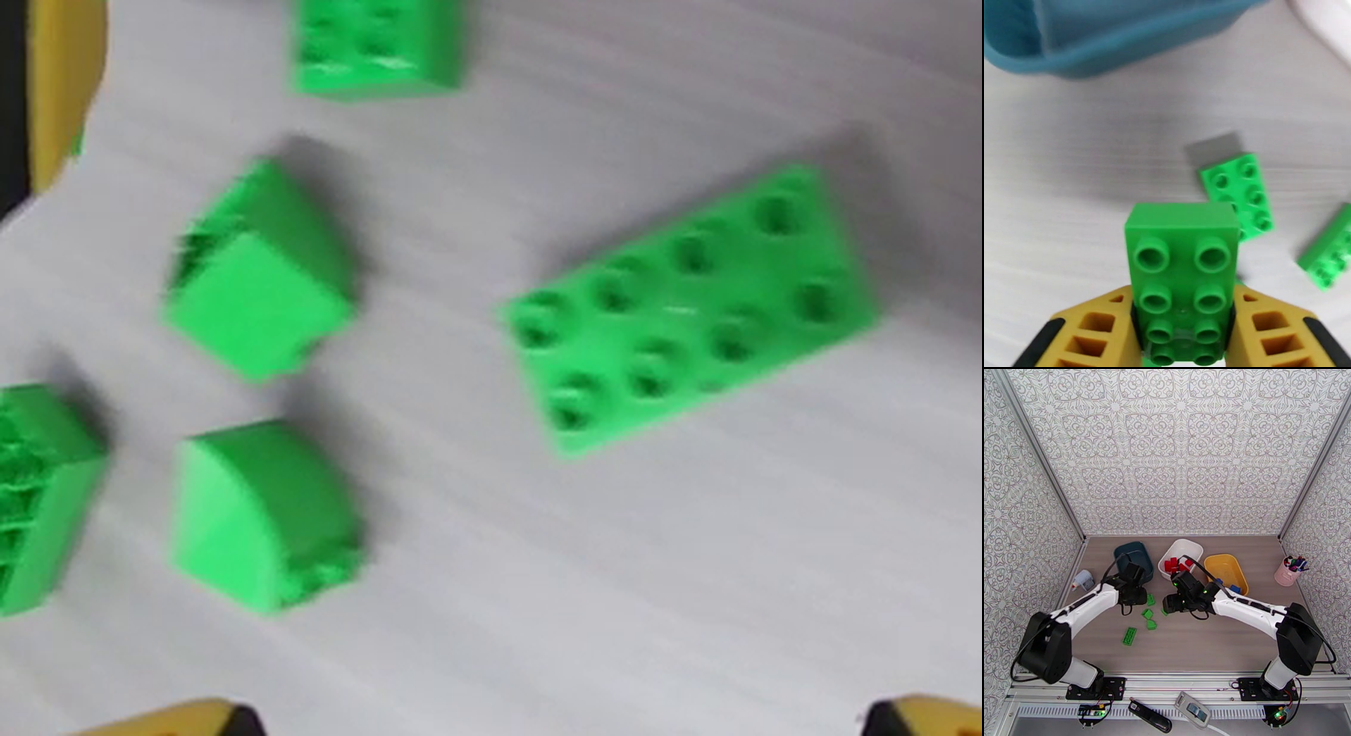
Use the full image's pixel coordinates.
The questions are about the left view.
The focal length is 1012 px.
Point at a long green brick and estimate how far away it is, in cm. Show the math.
Position in the image: (694, 305)
Opposite edges: (526, 380), (847, 238)
Apparent span = √((847 − 526)² + (380 − 238)²) = 351 px
Physical span ≈ 6.3 cm
Distance from the camera = focal length × physical span / apparent span = 1012 × 6.3 / 351 = 18.2 cm
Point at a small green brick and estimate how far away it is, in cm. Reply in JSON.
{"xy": [23, 497], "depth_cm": 23.9}
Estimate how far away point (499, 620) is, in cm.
20.7
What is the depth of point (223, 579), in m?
0.197
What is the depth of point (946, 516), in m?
0.175
